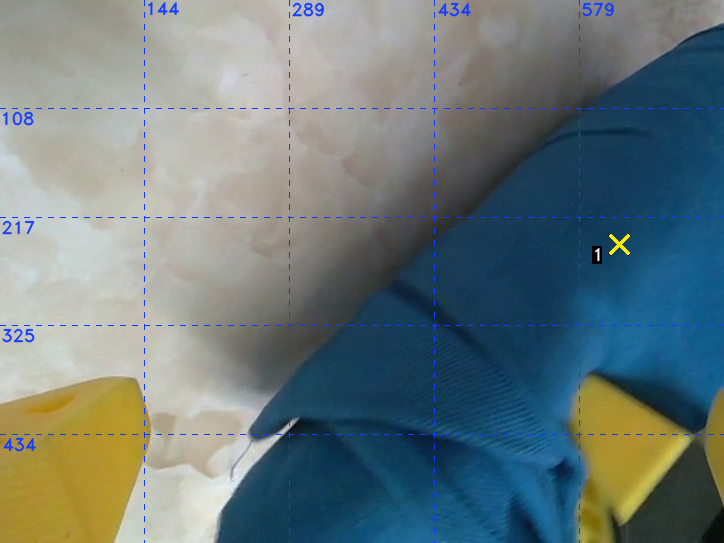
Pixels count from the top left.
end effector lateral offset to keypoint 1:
Right: 6.2 centimeters
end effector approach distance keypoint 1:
8.9 centimeters
